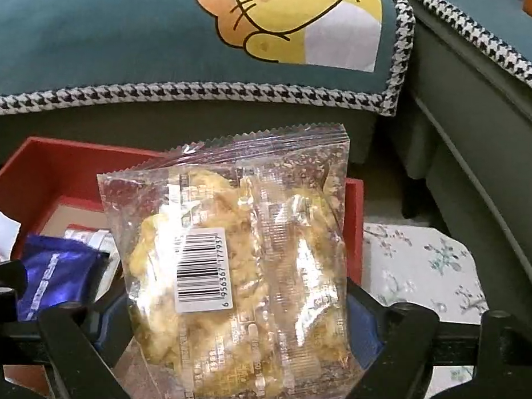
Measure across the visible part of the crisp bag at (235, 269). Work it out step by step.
True size ≈ 6.6 cm
Endpoints: (125, 277), (344, 263)
Size in the image = √((344 - 125)² + (277 - 263)²) = 219 px
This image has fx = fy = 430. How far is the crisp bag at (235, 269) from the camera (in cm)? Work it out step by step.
Distance = focal length × true size / size in the image = 430 × 6.6 / 219 = 13.0 cm
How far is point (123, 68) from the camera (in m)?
0.492
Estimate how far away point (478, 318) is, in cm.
28.3
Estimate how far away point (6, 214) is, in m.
0.315
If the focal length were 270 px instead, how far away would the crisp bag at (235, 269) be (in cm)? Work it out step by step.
Distance = focal length × true size / size in the image = 270 × 6.6 / 219 = 8.1 cm
